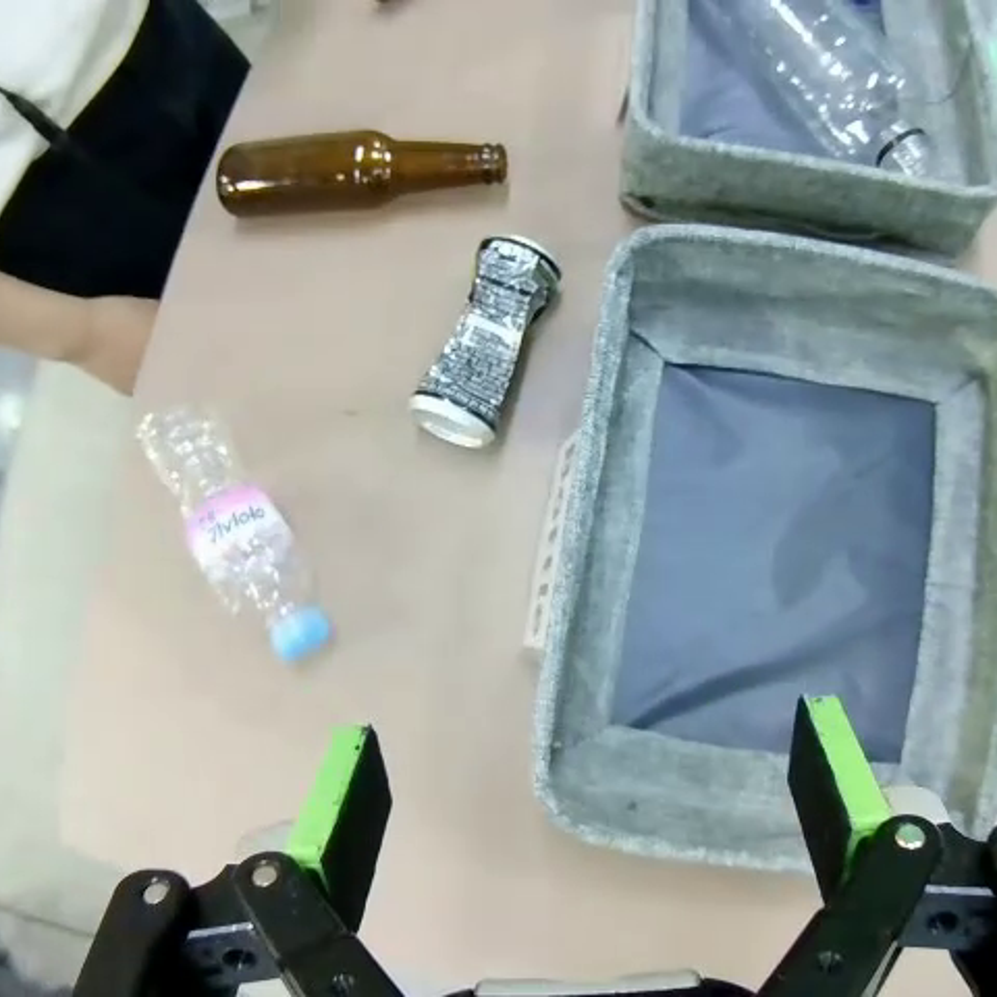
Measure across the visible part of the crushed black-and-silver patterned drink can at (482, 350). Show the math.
Real size ~ 11.8 cm
Edges: (443, 439), (530, 244)
Size in pixels = sqrt((530 - 443)**2 + (439 - 244)**2) = 214 px
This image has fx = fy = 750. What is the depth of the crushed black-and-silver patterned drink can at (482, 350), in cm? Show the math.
Distance = focal length * real size / size in pixels = 750 * 11.8 / 214 = 41.4 cm
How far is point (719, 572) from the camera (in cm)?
38.4
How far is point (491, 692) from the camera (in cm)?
40.1
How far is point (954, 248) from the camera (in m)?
0.37
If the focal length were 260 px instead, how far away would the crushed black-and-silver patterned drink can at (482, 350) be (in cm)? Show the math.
Distance = focal length * real size / size in pixels = 260 * 11.8 / 214 = 14.3 cm
